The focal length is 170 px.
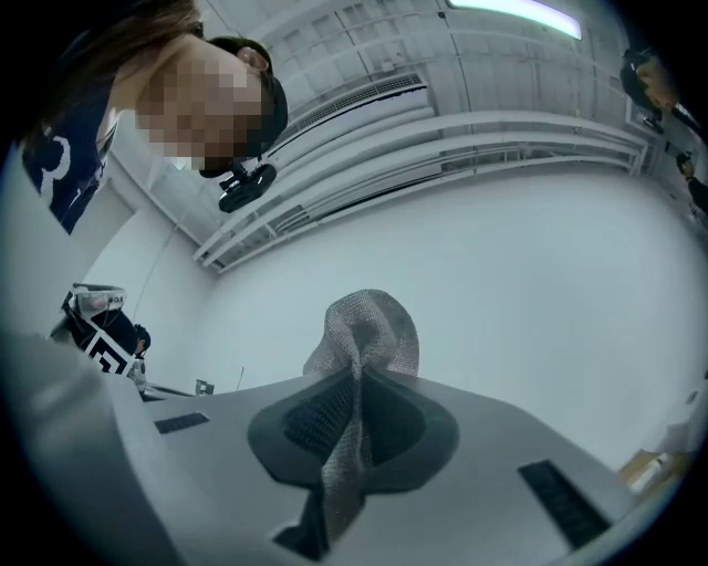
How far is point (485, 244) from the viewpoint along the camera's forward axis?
2.636 feet

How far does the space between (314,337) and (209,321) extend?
1.891m

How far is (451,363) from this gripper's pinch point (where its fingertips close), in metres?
0.668

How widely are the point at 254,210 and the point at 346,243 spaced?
1.045 metres

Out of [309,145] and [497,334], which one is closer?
[497,334]

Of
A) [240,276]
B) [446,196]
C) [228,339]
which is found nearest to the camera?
[446,196]

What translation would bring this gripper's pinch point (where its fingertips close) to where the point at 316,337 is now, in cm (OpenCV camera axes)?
(-23.0, 26.7, 84.3)

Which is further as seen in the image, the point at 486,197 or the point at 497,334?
the point at 486,197

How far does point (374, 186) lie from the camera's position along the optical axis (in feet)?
4.459

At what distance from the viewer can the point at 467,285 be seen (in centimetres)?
73.5

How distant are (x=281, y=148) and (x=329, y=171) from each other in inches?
18.18

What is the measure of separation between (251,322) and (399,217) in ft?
5.011

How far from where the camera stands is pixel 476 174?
1.053m

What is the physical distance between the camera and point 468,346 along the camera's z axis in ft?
1.931

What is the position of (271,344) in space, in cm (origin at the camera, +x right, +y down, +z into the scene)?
(-60.8, 43.2, 108.0)

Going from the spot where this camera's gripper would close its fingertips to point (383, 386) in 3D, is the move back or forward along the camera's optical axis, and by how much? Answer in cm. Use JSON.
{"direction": "back", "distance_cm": 2.9}

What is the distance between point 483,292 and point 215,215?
9.907 ft

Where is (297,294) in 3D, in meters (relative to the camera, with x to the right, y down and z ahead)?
(-0.462, 0.084, 1.245)

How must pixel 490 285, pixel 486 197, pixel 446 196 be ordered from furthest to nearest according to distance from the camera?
pixel 446 196
pixel 486 197
pixel 490 285

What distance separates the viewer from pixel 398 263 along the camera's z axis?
3.243 ft

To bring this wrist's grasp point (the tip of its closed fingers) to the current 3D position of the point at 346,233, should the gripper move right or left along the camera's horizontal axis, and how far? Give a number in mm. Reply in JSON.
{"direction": "left", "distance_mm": 80}

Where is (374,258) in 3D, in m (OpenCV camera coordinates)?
(0.116, -0.171, 1.102)

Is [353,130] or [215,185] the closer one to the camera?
[353,130]

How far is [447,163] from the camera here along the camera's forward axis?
1.169 m

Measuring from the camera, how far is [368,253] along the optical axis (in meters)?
1.147

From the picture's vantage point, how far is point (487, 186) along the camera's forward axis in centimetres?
102.9

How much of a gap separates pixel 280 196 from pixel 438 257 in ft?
4.805
